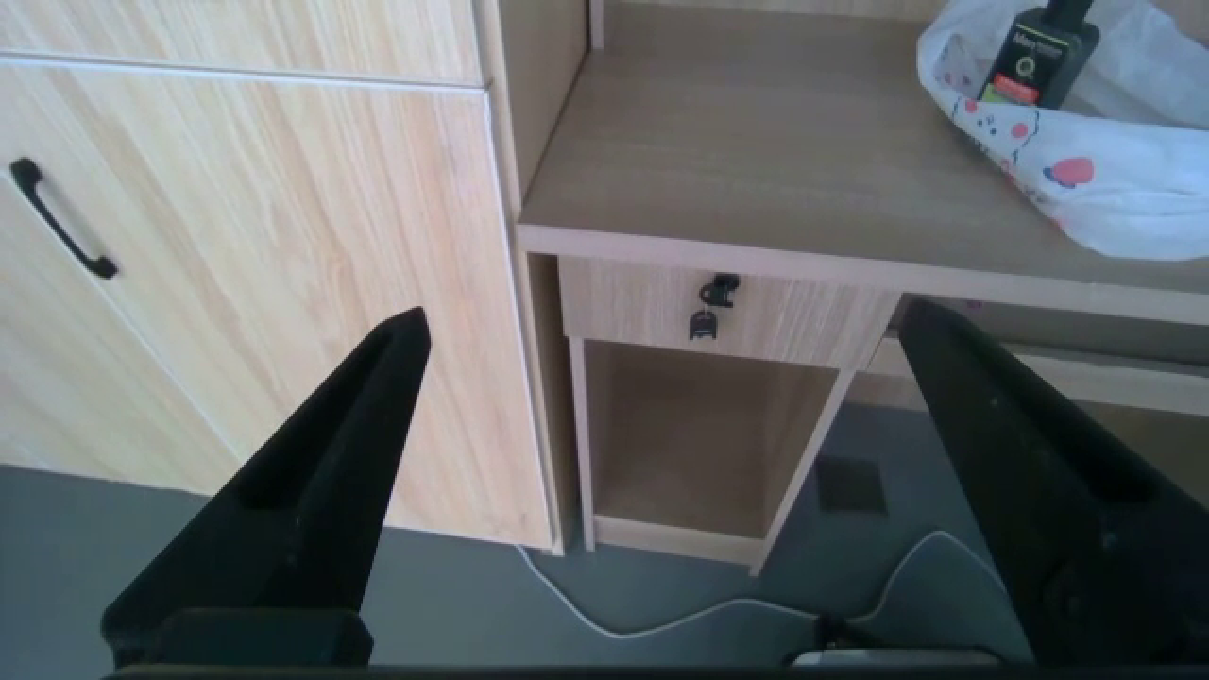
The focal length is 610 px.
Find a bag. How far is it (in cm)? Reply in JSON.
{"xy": [1106, 159], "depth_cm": 44.4}
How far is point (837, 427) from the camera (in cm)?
116.1
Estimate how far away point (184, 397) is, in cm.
79.0
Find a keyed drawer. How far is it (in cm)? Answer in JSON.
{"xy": [800, 322], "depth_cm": 54.8}
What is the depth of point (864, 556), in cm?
102.4
